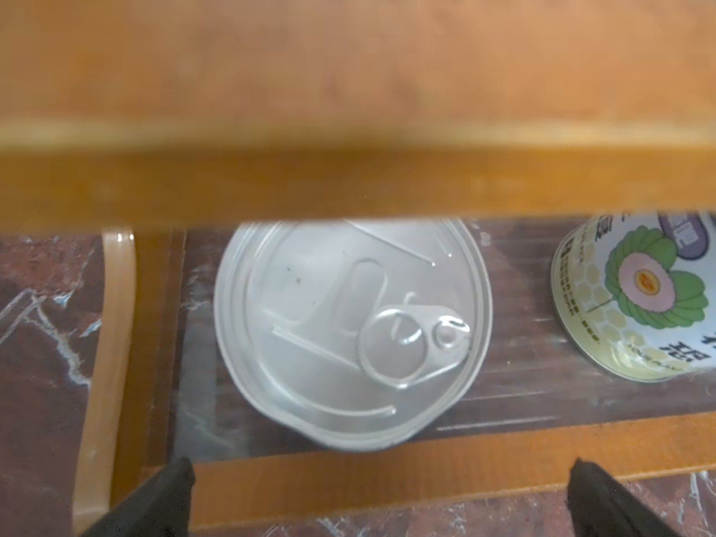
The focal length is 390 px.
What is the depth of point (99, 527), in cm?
7.3
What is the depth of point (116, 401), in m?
0.124
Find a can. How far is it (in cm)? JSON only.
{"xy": [354, 306], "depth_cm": 10.5}
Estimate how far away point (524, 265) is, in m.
0.201
